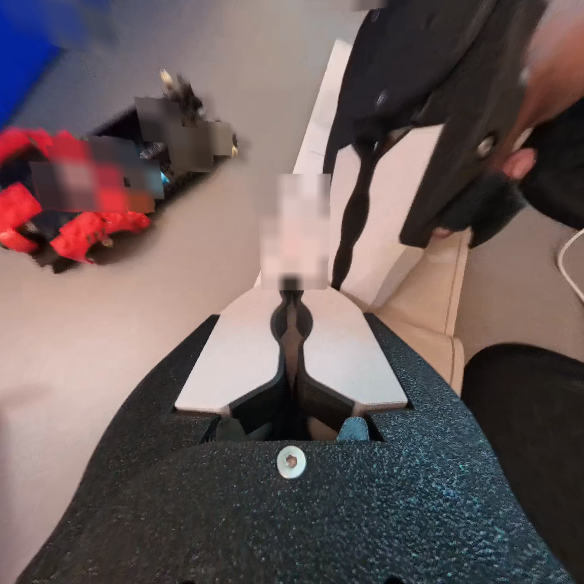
i need the depth for point (447, 369)
Answer in centimetres.
15.0
i need the depth for point (156, 422)
Answer in centimetres.
6.1
i need the depth for point (275, 359)
Answer in centimetres.
7.7
i need the depth for point (224, 249)
Answer in centimetres.
14.8
i need the depth for point (464, 110)
Answer in centimetres.
7.5
i need the depth for point (507, 234)
Answer in centimetres.
17.2
From where this photo was taken, how far away is point (373, 36) (centimetres)?
10.7
